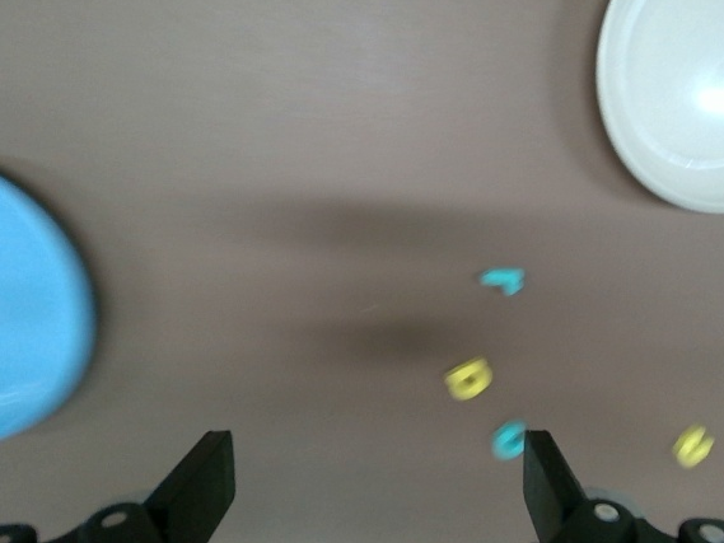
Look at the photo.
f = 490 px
How far above or below the gripper's pointing line is the blue plate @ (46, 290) in the wrist camera image?
[A] 2.5 cm up
[B] 2.5 cm down
-> [A]
What's the approach distance from the fingertips to the blue plate?
[A] 15.5 cm
[B] 7.7 cm
[C] 31.3 cm
-> [A]
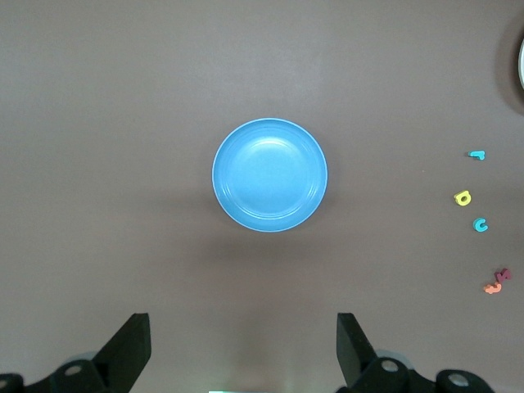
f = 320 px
How far above or below the gripper's pointing line is the blue plate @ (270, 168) in the wrist camera image?
[A] 8.3 cm down
[B] 8.3 cm up
-> [B]
What's the approach distance from the fingertips to the blue plate?
[A] 40.3 cm
[B] 10.4 cm
[C] 79.3 cm
[D] 20.5 cm
-> [A]
